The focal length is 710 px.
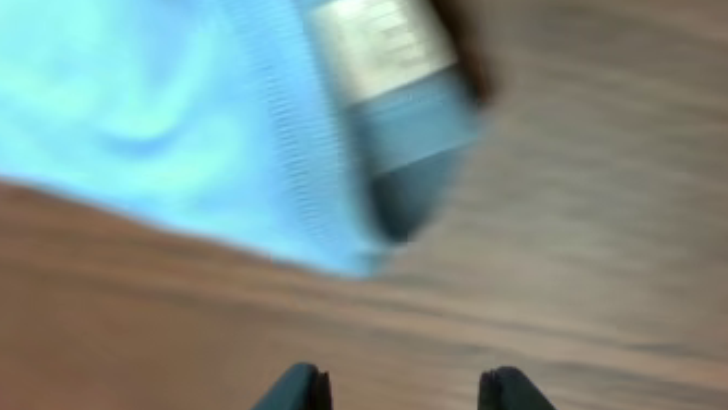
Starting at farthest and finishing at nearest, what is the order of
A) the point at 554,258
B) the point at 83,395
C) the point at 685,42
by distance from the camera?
the point at 83,395 → the point at 554,258 → the point at 685,42

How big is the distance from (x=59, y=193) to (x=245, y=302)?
7.6 cm

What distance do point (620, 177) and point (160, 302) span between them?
0.172 meters

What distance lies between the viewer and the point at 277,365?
0.265 m

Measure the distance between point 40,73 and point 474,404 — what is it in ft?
0.562

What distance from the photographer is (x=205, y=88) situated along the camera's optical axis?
187mm

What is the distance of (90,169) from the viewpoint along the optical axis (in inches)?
8.80

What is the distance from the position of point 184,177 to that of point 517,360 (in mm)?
116

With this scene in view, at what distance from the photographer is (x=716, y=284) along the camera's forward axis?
185mm

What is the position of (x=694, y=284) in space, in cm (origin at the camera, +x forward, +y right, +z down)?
(18.7, 8.9, 2.1)

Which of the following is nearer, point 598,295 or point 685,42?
point 685,42

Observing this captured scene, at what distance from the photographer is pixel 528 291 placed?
0.681 ft

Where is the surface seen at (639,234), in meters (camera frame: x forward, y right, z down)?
(0.185, 0.073, 0.008)

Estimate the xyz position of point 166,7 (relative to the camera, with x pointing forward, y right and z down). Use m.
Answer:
(0.180, -0.050, -0.051)

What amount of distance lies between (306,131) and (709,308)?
0.118 metres

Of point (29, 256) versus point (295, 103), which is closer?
point (295, 103)

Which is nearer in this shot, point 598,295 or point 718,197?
point 718,197

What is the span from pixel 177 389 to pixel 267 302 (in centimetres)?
7.3

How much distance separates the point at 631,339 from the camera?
204 millimetres

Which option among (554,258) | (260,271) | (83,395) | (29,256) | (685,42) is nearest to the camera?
(685,42)

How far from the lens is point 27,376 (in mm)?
328

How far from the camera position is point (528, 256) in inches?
7.90

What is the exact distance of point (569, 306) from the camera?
0.205m
